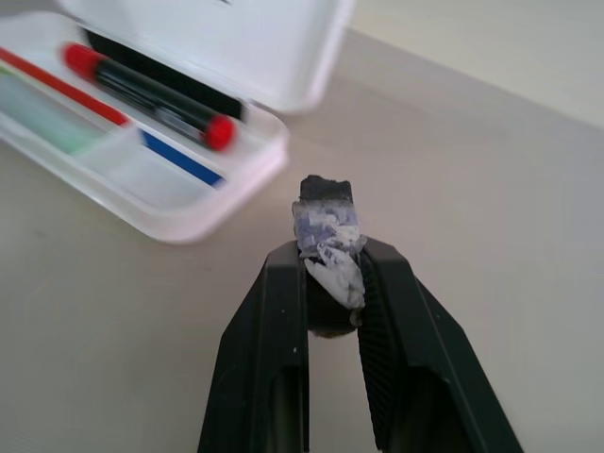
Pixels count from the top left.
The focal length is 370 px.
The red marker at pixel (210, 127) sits 187 mm from the camera.
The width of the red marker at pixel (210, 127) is 18 mm.
